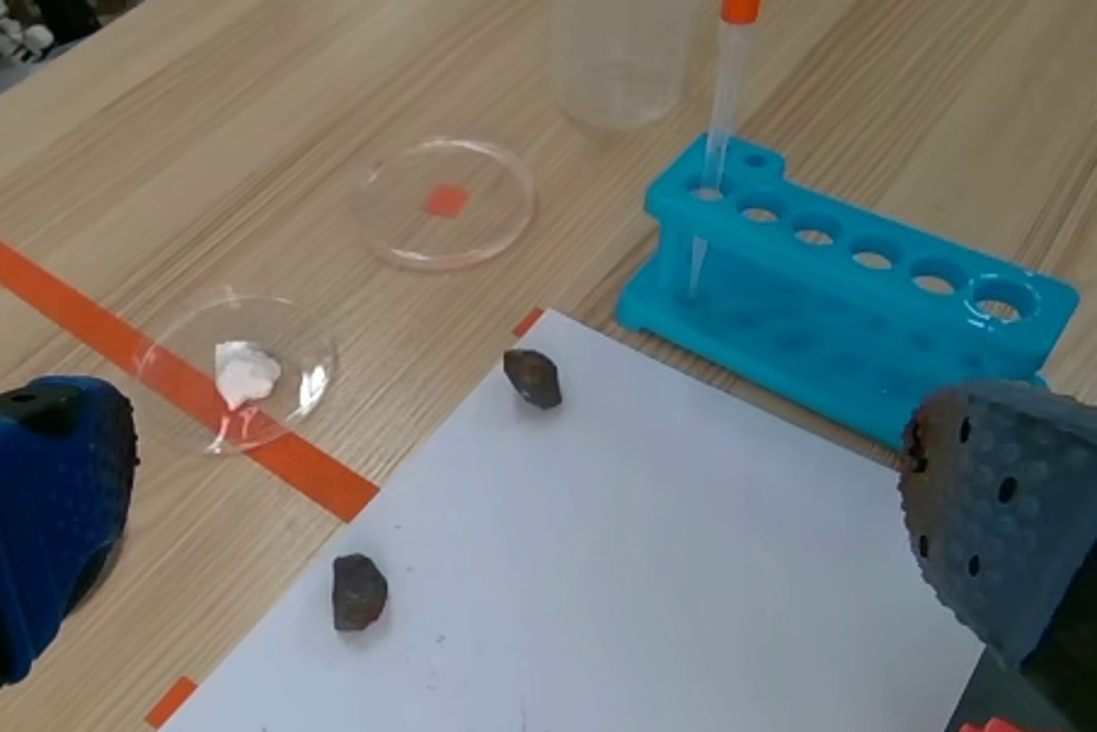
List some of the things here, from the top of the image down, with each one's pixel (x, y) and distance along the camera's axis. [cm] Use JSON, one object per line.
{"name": "clear petri dish", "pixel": [439, 204], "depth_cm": 47.9}
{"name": "blue test tube rack", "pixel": [853, 316], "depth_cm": 38.8}
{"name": "white powder chunk", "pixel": [245, 374], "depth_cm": 40.7}
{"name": "dark brown rock", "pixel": [533, 376], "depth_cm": 38.3}
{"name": "clear petri dish", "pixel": [180, 408], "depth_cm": 41.7}
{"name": "dark brown rock", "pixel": [359, 592], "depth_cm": 33.5}

